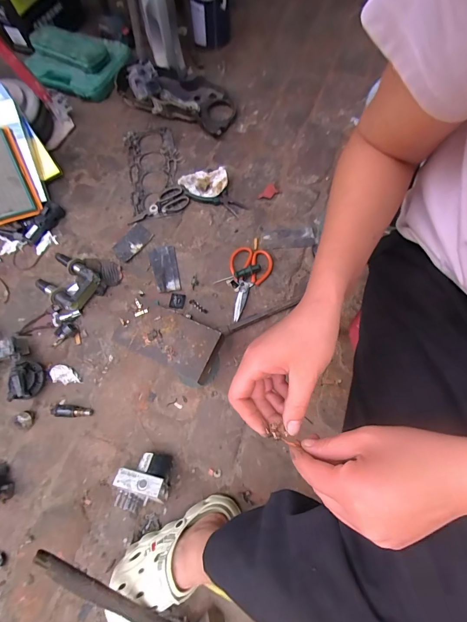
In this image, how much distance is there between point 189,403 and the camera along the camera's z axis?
2.348 feet

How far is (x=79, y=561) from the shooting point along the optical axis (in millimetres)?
610

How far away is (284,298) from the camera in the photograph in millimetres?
792

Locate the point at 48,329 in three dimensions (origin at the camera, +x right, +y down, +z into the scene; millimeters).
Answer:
(-444, 45, 771)

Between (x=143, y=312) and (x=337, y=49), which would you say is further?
(x=337, y=49)

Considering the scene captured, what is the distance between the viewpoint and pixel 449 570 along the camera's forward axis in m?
0.247

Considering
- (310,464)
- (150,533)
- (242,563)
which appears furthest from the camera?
(150,533)

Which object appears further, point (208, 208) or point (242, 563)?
point (208, 208)

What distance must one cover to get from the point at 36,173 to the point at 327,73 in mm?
954

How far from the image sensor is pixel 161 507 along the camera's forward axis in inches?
25.35

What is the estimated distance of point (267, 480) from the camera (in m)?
0.651

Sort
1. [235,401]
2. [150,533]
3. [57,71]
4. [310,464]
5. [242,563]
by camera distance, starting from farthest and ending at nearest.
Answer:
[57,71] → [150,533] → [242,563] → [235,401] → [310,464]

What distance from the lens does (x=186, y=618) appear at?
569mm

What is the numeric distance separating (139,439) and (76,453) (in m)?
0.135

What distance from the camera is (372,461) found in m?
0.228

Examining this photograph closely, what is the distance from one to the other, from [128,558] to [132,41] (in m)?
1.465

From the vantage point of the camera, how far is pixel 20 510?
2.099 feet

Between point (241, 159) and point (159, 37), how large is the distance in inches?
17.01

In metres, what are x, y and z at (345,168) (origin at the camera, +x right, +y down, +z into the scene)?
(0.120, -0.154, 0.346)

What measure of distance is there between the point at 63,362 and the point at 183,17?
1.192 meters

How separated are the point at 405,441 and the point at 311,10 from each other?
1.650m

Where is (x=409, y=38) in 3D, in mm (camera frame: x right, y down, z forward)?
(113, -175, 206)

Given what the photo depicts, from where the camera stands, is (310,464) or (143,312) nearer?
(310,464)
